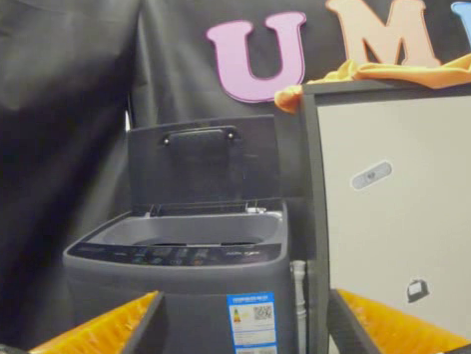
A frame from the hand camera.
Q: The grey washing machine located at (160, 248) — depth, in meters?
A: About 0.471 meters.
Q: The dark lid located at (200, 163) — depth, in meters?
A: About 0.694 meters.
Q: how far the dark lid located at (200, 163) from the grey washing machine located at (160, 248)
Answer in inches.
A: About 10.6 inches.
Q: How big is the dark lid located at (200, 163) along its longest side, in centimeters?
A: About 33.2 centimeters.
